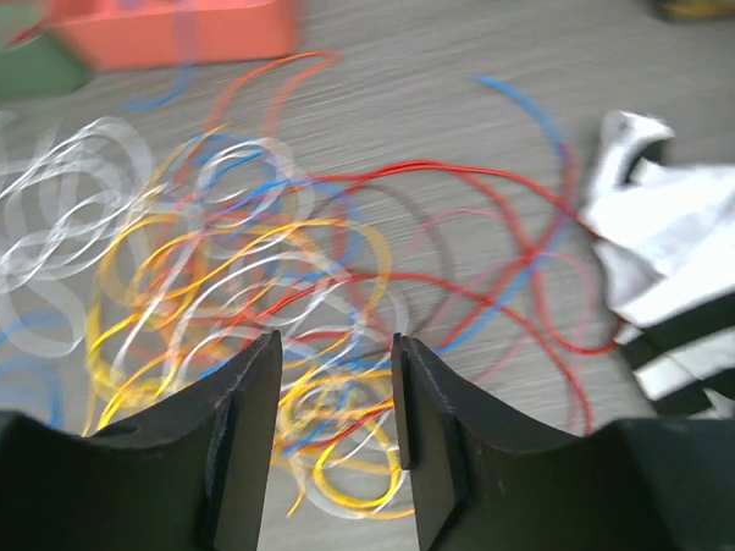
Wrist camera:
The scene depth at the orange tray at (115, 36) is 36.0 centimeters.
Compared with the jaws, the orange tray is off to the left.
